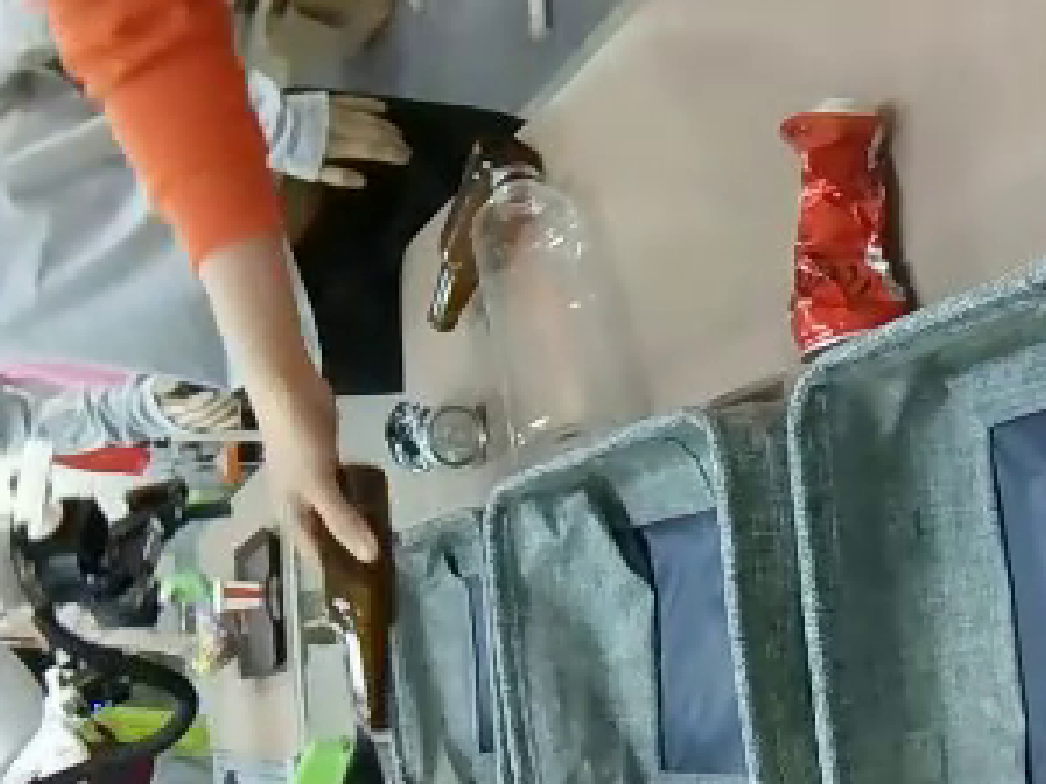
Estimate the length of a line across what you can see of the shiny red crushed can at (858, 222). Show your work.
Real size ≈ 4.8 cm
Opposite edges: (798, 232), (895, 217)
Size in pixels = sqrt((895 - 798)^2 + (232 - 217)^2) = 98 px
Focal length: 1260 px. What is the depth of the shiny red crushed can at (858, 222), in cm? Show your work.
Depth = focal length * real size / size in pixels = 1260 * 4.8 / 98 = 61.7 cm
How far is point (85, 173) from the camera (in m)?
1.088
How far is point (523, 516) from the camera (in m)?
0.812
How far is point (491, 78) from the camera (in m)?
3.385
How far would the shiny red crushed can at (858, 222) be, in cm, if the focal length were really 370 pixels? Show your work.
Depth = focal length * real size / size in pixels = 370 * 4.8 / 98 = 18.1 cm
